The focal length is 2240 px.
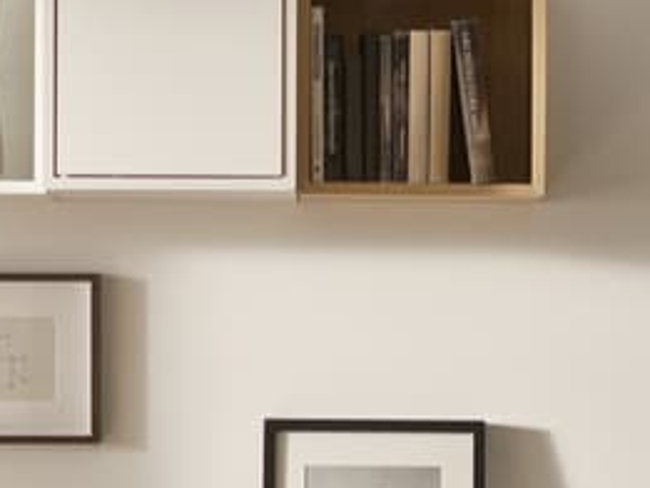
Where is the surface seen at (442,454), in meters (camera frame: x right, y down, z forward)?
(0.17, 0.31, 3.34)

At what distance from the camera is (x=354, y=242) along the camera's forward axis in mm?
3370

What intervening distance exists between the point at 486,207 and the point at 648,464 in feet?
1.50

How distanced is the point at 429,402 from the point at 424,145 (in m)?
0.41

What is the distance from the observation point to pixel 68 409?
131 inches

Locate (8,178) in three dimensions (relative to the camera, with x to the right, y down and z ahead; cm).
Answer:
(-47, -10, 334)

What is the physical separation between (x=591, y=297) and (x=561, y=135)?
247 mm

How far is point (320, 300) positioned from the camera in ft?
11.0

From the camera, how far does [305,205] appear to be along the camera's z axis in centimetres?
336

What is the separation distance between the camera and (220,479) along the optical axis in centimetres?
335

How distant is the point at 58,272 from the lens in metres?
3.34

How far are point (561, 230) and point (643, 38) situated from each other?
314 mm

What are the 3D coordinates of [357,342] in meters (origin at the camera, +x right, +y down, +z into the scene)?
(0.05, 0.15, 3.37)

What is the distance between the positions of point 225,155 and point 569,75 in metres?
0.61

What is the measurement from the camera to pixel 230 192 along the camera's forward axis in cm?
312

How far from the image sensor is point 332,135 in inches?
126

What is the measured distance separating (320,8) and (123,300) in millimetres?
525

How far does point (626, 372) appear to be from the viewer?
339 cm
